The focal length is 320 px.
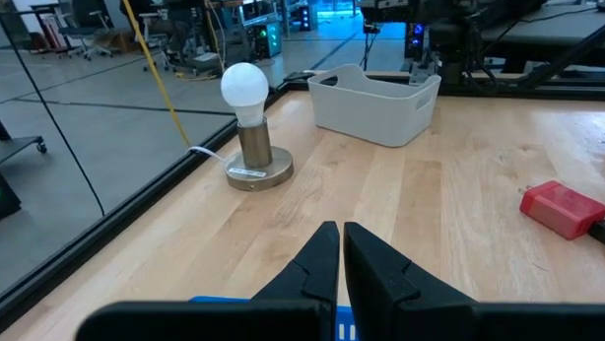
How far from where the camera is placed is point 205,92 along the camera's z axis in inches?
140.87

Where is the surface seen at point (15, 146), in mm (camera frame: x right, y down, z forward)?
(-2137, -178, 2397)

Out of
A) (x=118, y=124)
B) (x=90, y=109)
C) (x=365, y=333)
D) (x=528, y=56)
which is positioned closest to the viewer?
(x=365, y=333)

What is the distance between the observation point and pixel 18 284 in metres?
0.310

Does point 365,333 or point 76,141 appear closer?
point 365,333

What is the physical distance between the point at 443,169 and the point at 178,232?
35.6 cm

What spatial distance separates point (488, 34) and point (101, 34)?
579.5 cm

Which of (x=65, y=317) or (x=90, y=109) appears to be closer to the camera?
(x=65, y=317)

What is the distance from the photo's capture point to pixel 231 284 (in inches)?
12.00

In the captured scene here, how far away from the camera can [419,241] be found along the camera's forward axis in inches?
12.91

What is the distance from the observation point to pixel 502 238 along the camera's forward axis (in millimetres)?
322

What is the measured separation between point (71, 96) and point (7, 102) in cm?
67.2

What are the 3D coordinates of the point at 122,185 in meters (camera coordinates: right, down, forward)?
(-1.133, 0.097, 2.021)

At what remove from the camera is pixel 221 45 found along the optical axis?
410.5 cm

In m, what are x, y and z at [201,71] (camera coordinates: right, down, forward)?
(-1.290, -1.264, 4.117)

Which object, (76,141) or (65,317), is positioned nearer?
(65,317)

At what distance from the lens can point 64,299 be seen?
0.307 metres

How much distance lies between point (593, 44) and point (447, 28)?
0.876 feet

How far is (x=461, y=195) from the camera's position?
38.6 centimetres

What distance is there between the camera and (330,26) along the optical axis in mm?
5212

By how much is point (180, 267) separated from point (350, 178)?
0.784 feet

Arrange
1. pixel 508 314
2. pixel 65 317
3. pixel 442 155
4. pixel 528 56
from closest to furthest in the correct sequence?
pixel 508 314 → pixel 65 317 → pixel 442 155 → pixel 528 56

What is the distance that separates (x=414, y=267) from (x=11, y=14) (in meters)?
6.652
